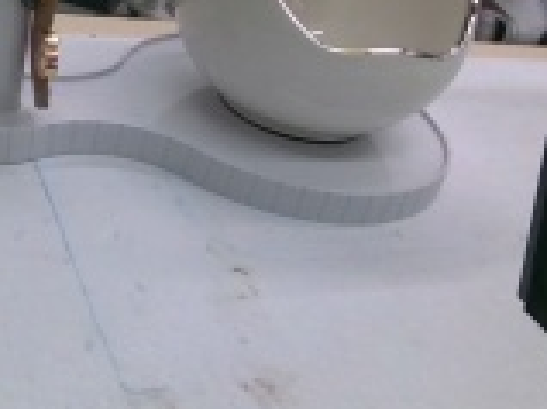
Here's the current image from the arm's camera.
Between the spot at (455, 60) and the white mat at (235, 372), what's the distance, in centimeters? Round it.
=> Roughly 17 centimeters in a straight line.
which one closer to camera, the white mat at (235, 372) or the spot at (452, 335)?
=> It looks like the white mat at (235, 372) is nearer.
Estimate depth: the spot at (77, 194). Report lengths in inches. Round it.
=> It's 11 inches away.
